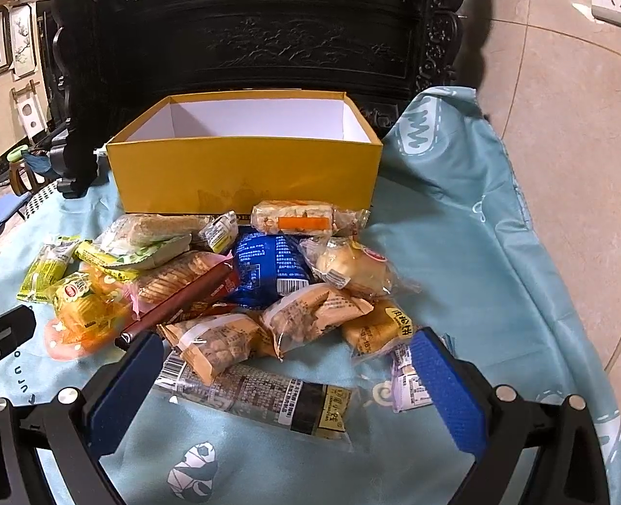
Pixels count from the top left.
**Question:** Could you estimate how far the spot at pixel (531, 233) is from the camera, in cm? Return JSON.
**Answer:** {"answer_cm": 29.2}

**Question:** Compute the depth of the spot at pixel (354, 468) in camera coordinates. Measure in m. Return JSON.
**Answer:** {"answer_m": 0.175}

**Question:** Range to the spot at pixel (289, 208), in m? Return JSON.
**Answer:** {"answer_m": 0.291}

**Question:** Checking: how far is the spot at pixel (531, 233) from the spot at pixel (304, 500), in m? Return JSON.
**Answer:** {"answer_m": 0.361}

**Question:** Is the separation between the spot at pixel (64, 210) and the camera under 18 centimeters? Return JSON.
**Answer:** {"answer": false}

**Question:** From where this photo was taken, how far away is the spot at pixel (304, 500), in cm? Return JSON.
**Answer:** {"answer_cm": 15.5}

